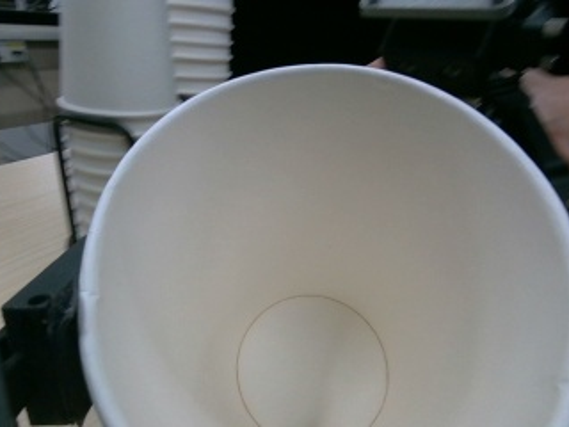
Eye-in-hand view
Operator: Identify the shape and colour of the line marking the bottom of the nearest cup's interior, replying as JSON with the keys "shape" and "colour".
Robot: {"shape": "circle", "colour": "brown"}
Operator: Quick one: the spot at pixel [372, 214] or the spot at pixel [73, 262], which is farther out from the camera? Reply in plain English.
Robot: Of the spot at pixel [73, 262] and the spot at pixel [372, 214], the one sitting further away is the spot at pixel [372, 214].
Operator: How far is the spot at pixel [70, 111] from me, looking through this camera? [centimeters] Reply in plain English.
Robot: Relative to the camera, the spot at pixel [70, 111] sits at a depth of 24.4 centimeters.
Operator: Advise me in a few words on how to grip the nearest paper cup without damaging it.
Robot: Gently, without squeezing the sides
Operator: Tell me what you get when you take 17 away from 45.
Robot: 28
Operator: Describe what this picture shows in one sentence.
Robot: A close view into an empty white paper cup, with stacks of similar cups behind it on the left and part of a person's hand in the blurry background on the right.
Operator: From this vantage point, how far off is the spot at pixel [191, 45]? [centimeters] Reply in plain English.
Robot: The z-distance from the camera to the spot at pixel [191, 45] is 28.9 centimeters.
Operator: The spot at pixel [109, 290] vs the cup at [315, 249]: is the first one nearer the camera?
Robot: Yep
